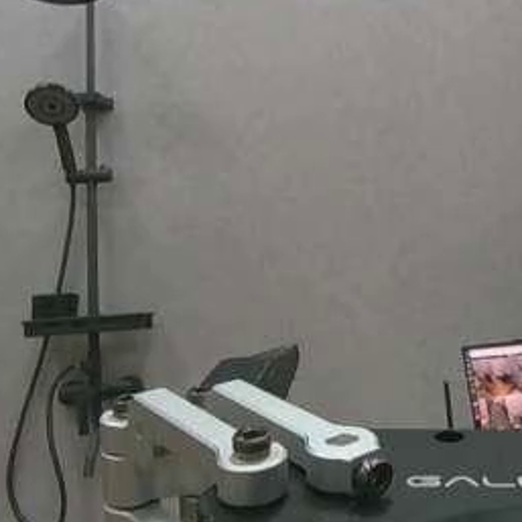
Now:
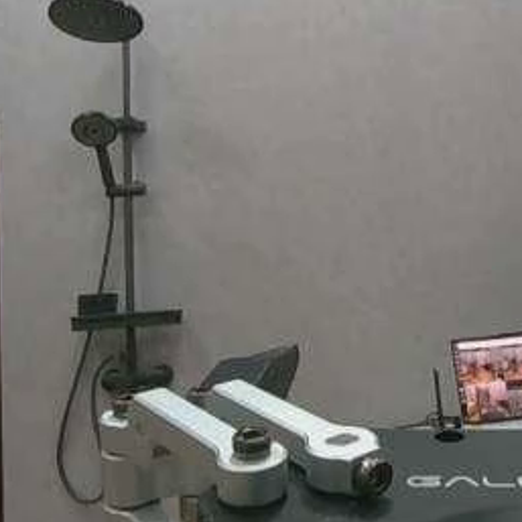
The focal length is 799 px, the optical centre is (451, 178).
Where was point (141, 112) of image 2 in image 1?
[107, 88]
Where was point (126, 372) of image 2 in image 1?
[89, 384]
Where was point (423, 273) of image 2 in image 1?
[427, 270]
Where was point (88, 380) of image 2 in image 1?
[43, 394]
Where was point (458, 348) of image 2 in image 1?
[470, 356]
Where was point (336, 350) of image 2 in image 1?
[329, 358]
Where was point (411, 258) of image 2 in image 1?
[413, 254]
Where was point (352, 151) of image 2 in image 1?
[347, 133]
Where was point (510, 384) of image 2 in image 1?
out of view
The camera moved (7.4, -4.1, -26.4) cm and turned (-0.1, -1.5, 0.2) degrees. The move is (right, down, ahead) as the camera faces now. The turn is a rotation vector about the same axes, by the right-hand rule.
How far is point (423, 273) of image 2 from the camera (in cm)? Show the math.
In image 1: (427, 270)
Lens distortion: small
Corrected for the turn = (427, 270) rotated by (0.1, 1.5, -0.2) degrees = (448, 269)
Shift in x = 448 - 423 = 25 px
Pixels from centre = 448 - 451 = -3 px
Depth = (focal length * move right - pixels from centre * move ahead) / shift = (799 * 7.4 - (-3) * (-26.4)) / 25 = (5912.6 - 79.2) / 25 = 5833.4 / 25 = 233.3 cm
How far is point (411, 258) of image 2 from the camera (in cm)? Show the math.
In image 1: (413, 254)
Lens distortion: small
Corrected for the turn = (413, 254) rotated by (0.1, 1.5, -0.2) degrees = (434, 253)
Shift in x = 434 - 411 = 23 px
Pixels from centre = 434 - 451 = -17 px
Depth = (focal length * move right - pixels from centre * move ahead) / shift = (799 * 7.4 - (-17) * (-26.4)) / 23 = (5912.6 - 448.8) / 23 = 5463.8 / 23 = 237.6 cm
